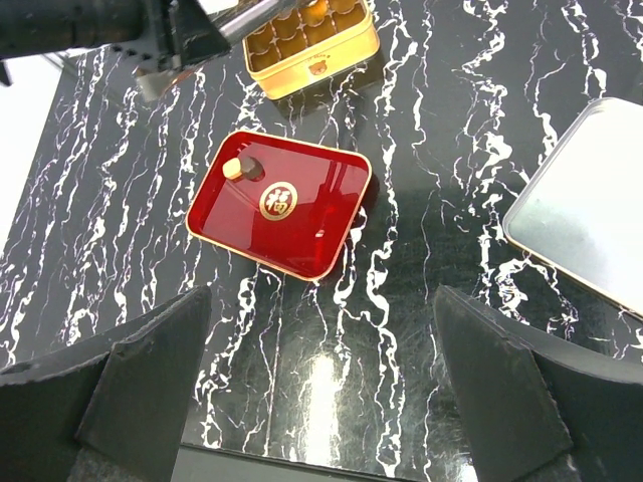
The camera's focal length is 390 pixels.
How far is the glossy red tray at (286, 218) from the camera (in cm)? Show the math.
Actual span: about 16.7 cm
Edges: (253, 259), (300, 143)
Span in pixels = sqrt((300 - 253)^2 + (259 - 143)^2) = 125 px
Depth = focal length * actual span / span in pixels = 390 * 16.7 / 125 = 52.1 cm
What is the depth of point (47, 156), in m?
0.761
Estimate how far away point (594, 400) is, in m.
0.061
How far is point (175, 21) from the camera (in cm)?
31.3
